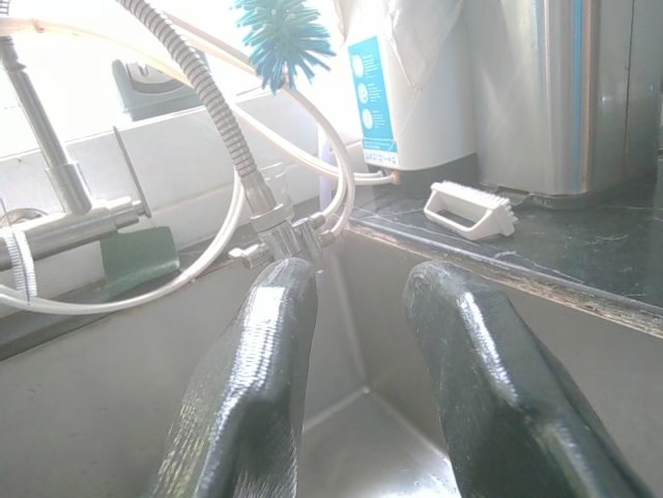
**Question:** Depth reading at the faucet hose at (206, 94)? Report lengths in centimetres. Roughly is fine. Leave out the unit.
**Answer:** 25

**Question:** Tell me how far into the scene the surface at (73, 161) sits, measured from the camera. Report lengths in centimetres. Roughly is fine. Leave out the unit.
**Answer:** 33

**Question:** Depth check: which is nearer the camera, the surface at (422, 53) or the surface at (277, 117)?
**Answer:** surface at (422, 53)

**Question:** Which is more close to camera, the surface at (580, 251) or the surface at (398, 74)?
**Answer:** surface at (580, 251)

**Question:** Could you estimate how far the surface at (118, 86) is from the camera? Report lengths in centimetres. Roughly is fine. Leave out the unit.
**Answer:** 40

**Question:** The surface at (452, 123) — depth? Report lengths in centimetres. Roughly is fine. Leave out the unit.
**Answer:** 37

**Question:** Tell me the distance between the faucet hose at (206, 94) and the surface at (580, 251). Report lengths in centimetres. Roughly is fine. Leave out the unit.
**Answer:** 25

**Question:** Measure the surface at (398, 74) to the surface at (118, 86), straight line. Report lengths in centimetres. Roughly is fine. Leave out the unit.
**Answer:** 27

